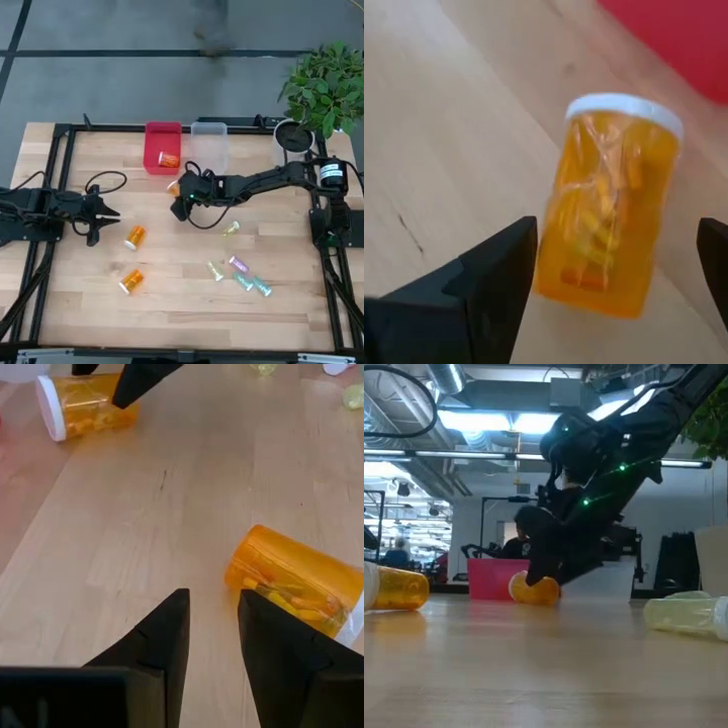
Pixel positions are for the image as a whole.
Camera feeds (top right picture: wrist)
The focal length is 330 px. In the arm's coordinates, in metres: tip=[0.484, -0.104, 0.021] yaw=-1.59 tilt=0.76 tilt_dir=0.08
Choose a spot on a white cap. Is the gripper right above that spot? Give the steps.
White cap: pixel (625, 105)
Where the gripper would land: (618, 237)
Error right in the picture ≈ 0.003 m
Error up in the picture ≈ 0.043 m
Picture right, in the arm's axes = (cos(yaw), sin(yaw)) = (cos(-1.59), sin(-1.59)) = (-0.019, -1.000)
Picture up, in the arm's axes = (-sin(yaw), cos(yaw)) = (1.000, -0.019)
Move = error right * picture right + error up * picture up = 0.003 * (-0.019, -1.000) + 0.043 * (1.000, -0.019) = (0.043, -0.004) m
Goal = tip + move = (0.484, -0.104) + (0.043, -0.004) = (0.527, -0.108) m
Distance to move = sqrt(0.043^2 + (-0.004)^2) = 0.043 m
Lined up (within 0.02 m)? 0.043 >= 0.02, so no
